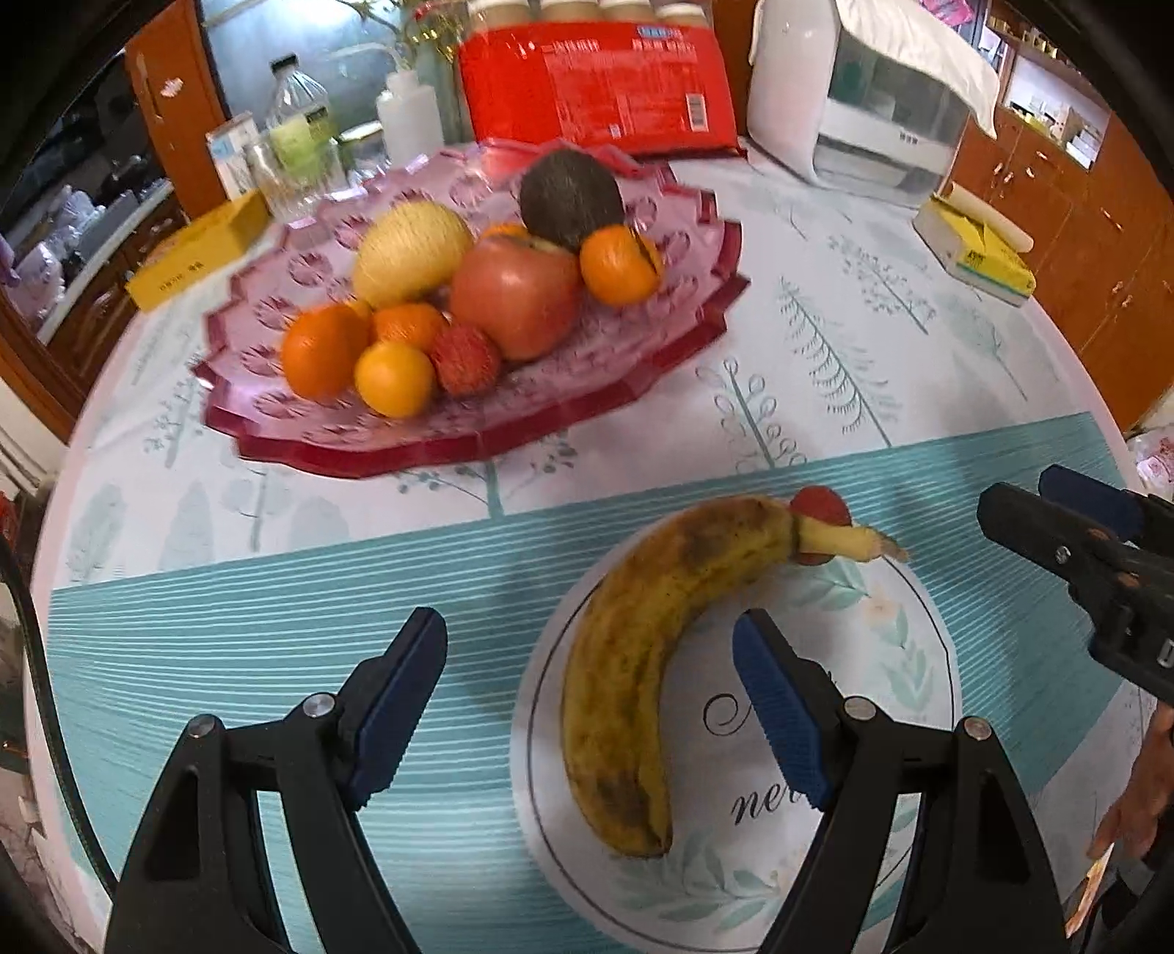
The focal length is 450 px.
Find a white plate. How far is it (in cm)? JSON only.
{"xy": [874, 627], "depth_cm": 16.3}
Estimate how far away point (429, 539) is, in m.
0.183
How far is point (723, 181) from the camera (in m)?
0.349
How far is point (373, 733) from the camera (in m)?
0.069
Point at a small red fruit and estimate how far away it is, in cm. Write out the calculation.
Location: (467, 359)
Opposite edges: (436, 370), (497, 348)
Size in pixels = √((497 − 436)² + (370 − 348)²) = 65 px
Physical size ≈ 2.8 cm
Depth = focal length × physical size ÷ size in pixels = 450 × 2.8 ÷ 65 = 19.4 cm
